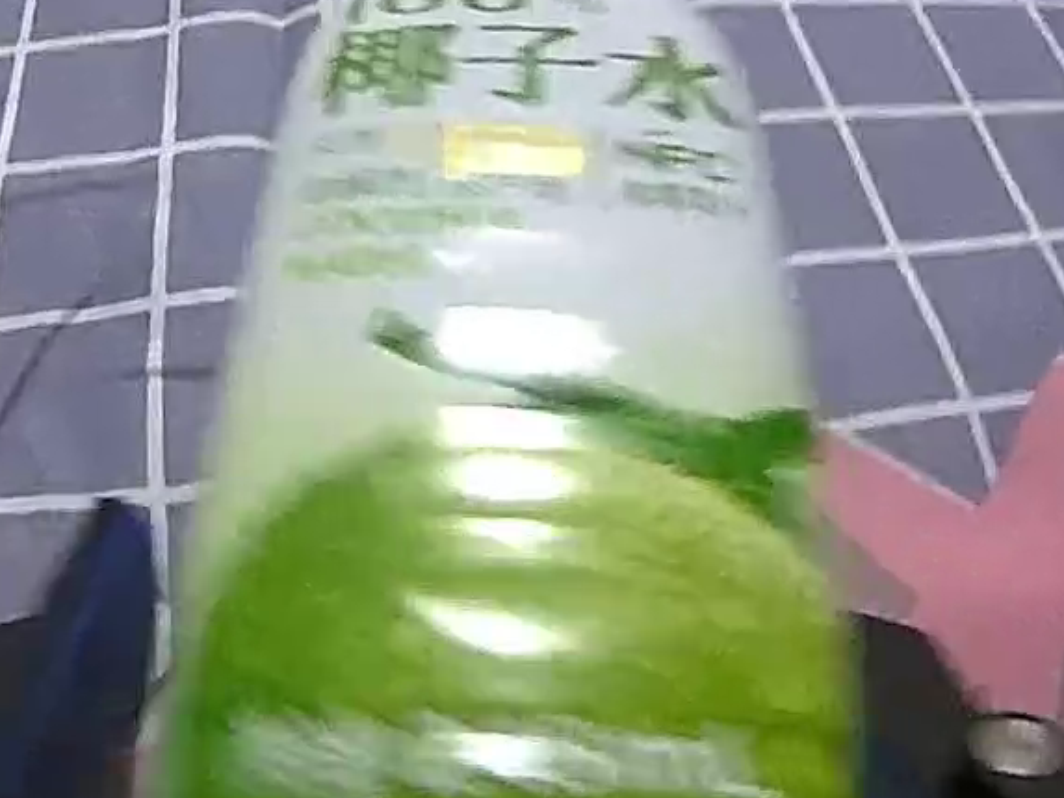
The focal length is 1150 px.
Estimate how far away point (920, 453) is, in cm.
13.6
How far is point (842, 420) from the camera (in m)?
0.14
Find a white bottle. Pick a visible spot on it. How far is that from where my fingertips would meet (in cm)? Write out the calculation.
Where the fingertips would meet: pixel (420, 544), depth: about 13.1 cm
White bottle: pixel (509, 719), depth: about 6.1 cm
Forward = object depth - fingertip depth = 6.1 - 13.1 = -7.0 cm
Right of the fingertips: about 0.5 cm
Down from the fingertips: about -0.8 cm
Straight-line distance = sqrt(forward^2 + right^2 + down^2) = sqrt((-7.0)^2 + 0.5^2 + (-0.8)^2) = 7.1 cm
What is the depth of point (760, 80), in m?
0.18
